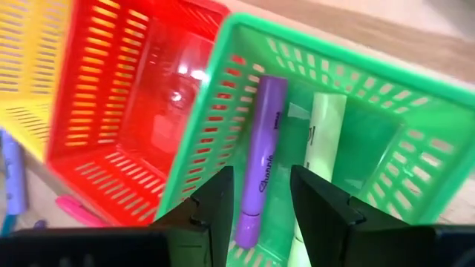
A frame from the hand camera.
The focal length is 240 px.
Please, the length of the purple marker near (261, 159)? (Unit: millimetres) Roughly 118 mm at its longest.
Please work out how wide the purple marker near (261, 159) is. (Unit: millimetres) Somewhere near 15 mm.
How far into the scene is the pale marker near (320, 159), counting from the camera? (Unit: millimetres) The camera is 140 mm from the pale marker near (320, 159).
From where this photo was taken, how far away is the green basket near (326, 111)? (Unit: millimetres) Looks like 136 mm.
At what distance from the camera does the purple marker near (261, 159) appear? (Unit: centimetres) 15.4 cm or so.
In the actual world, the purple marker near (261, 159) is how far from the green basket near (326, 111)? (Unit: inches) I get 1.9 in.
